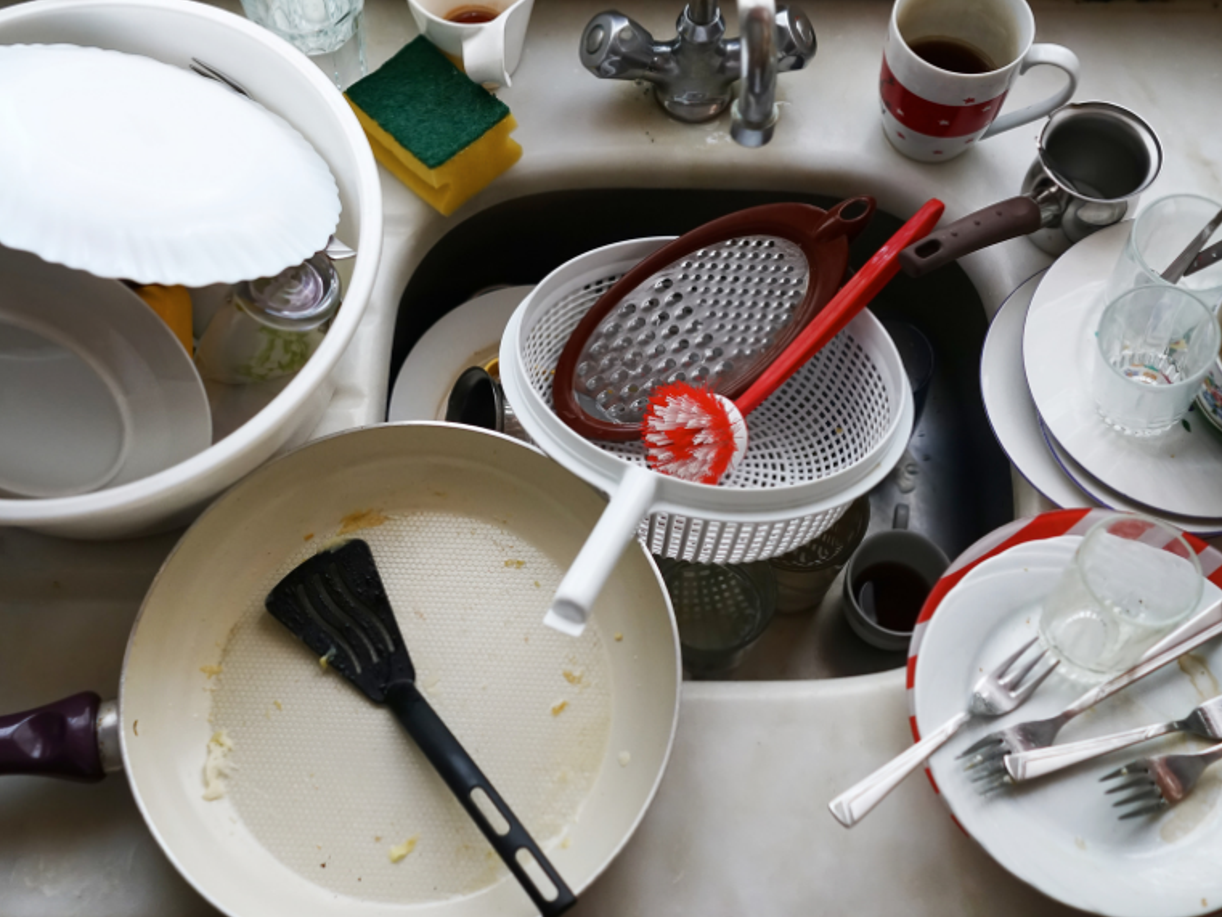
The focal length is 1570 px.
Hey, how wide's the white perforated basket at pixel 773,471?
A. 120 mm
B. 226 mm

B

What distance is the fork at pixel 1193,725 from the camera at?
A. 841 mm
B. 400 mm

A

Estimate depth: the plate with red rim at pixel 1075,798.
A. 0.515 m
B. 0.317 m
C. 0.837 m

C

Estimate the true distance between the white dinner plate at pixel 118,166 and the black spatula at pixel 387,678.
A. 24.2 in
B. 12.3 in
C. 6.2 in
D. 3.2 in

B

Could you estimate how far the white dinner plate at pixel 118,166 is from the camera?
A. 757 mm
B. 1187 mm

A

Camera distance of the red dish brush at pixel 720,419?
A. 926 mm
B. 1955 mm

A

